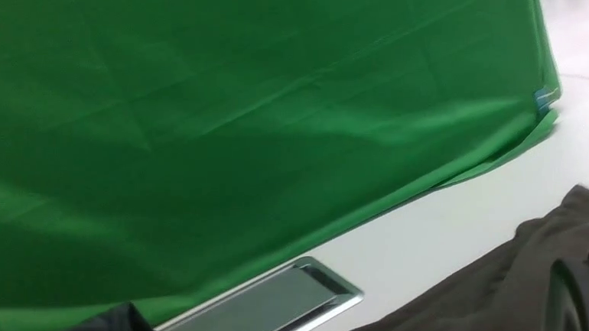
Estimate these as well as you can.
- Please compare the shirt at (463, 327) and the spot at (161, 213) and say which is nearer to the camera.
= shirt at (463, 327)
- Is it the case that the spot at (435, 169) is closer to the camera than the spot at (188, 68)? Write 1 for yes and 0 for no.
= 0
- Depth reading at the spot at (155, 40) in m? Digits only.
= 0.647
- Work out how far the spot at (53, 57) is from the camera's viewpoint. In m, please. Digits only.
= 0.614
